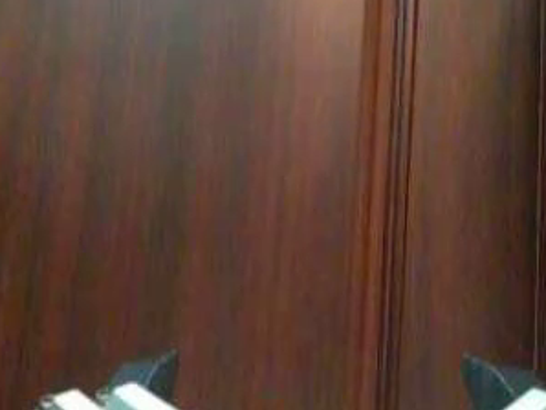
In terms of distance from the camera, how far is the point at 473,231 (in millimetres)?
515

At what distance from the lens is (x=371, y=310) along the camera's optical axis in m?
0.513

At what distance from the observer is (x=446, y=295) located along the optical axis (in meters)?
0.511

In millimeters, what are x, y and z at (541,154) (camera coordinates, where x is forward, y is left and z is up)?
(508, -233, 33)

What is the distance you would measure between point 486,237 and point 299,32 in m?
0.214

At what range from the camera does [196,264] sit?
0.517m

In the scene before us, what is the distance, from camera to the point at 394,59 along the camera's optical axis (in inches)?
20.88

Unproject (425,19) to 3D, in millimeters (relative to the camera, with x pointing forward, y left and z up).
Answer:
(532, -139, 127)

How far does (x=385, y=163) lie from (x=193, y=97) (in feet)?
0.575

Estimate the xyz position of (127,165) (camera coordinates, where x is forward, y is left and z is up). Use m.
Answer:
(0.523, 0.126, 0.027)

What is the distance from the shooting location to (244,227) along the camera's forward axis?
0.519m

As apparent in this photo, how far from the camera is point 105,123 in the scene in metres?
0.526

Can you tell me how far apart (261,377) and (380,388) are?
101 millimetres

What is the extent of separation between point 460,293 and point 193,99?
265mm

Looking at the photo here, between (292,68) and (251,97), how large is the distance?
0.041 m

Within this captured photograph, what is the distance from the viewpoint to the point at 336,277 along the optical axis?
516 mm

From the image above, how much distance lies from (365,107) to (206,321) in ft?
0.649

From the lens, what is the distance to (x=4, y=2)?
532mm
